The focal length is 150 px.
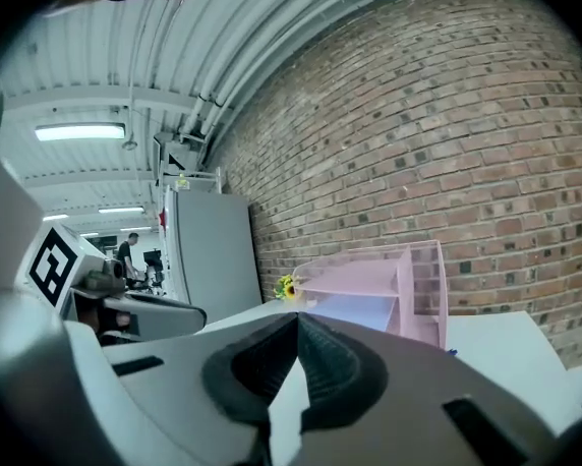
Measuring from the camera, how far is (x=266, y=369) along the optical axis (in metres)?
0.065

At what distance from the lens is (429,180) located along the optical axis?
0.406 m

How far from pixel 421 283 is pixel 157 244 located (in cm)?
753.8

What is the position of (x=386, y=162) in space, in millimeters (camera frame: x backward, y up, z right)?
(-511, 280, 367)

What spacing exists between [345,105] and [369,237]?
2.103ft

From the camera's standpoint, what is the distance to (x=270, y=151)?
101.2cm

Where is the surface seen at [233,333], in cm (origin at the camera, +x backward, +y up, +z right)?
(-6.7, -5.0, -2.9)

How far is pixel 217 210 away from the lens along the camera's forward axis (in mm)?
961

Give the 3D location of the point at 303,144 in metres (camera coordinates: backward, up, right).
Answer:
(-0.799, 0.495, 0.068)

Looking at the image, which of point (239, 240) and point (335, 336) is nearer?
point (335, 336)

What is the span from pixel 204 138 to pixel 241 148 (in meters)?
0.817

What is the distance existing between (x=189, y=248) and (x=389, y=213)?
1017mm

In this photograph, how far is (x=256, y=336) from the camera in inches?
2.58

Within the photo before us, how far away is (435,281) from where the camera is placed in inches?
15.73

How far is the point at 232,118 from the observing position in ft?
4.872

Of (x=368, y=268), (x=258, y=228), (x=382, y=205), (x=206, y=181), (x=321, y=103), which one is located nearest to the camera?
(x=368, y=268)

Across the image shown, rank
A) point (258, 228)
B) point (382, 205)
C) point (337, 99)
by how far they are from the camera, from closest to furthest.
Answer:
point (382, 205)
point (337, 99)
point (258, 228)

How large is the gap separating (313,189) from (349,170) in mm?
208

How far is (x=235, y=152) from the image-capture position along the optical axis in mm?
1404

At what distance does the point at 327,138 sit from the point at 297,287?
2.328 feet

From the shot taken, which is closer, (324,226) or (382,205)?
(382,205)

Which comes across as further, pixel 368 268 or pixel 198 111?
pixel 198 111

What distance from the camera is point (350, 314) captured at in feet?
0.976
